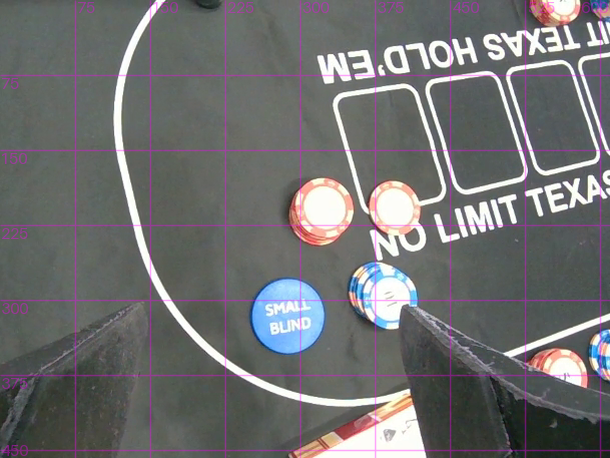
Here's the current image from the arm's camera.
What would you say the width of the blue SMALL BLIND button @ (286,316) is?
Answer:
4.9 cm.
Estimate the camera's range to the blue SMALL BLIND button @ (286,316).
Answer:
28.0 cm.
